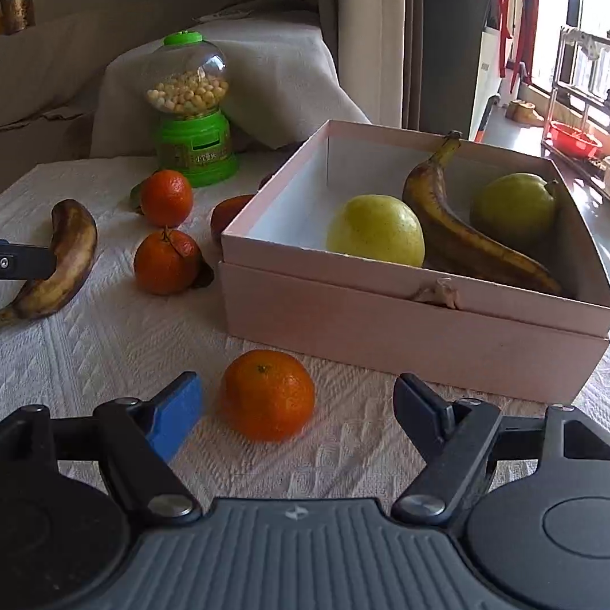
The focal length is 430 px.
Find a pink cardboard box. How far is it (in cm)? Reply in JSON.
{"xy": [404, 329], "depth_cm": 19.4}
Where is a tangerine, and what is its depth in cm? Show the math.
Position in the image: (267, 393)
Opposite edges: (220, 388), (314, 405)
Size in pixels = sqrt((314 - 220)^2 + (405 - 388)^2) = 96 px
Physical size ≈ 4.1 cm
Distance = focal length * physical size / size in pixels = 430 * 4.1 / 96 = 18.4 cm
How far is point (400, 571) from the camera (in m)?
0.04
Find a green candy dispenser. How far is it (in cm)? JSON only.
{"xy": [190, 111], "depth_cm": 36.3}
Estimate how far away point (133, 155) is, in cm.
46.6
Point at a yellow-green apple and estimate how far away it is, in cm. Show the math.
Position in the image: (374, 231)
Opposite edges: (332, 220), (422, 234)
Size in pixels = sqrt((422 - 332)^2 + (234 - 220)^2) = 91 px
Physical size ≈ 5.4 cm
Distance = focal length * physical size / size in pixels = 430 * 5.4 / 91 = 25.5 cm
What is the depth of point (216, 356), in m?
0.23
